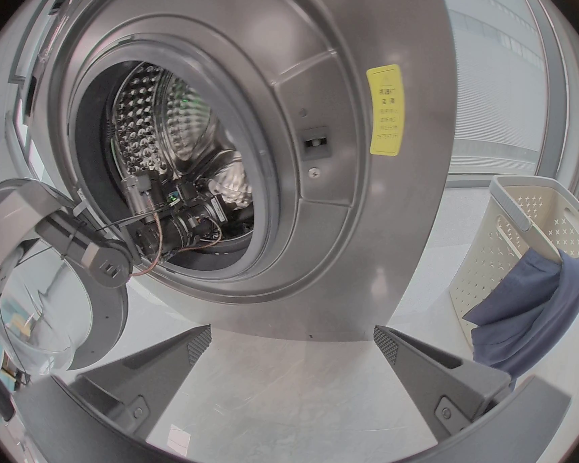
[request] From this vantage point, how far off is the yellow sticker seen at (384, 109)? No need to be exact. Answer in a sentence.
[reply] I'd say 8 centimeters.
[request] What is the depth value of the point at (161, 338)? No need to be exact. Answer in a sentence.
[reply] It's about 50 centimeters away.
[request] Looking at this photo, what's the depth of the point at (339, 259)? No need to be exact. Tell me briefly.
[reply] 18 centimeters, roughly.
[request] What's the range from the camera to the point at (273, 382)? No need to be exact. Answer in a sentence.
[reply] It's about 35 centimeters away.
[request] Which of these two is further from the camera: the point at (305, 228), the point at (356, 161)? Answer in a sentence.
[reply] The point at (305, 228) is farther.
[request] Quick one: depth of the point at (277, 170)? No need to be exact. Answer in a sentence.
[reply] That's 13 centimeters.
